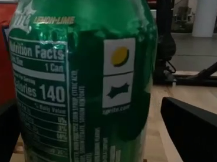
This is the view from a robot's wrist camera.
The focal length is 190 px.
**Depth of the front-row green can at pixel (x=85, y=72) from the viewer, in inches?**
about 2.6 in

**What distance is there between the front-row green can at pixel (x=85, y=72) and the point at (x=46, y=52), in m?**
about 0.015 m

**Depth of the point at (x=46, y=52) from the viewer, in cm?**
about 6.3 cm

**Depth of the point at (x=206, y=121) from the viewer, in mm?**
about 82 mm

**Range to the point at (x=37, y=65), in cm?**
about 6.5 cm

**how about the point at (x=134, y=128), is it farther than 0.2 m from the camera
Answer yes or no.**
no

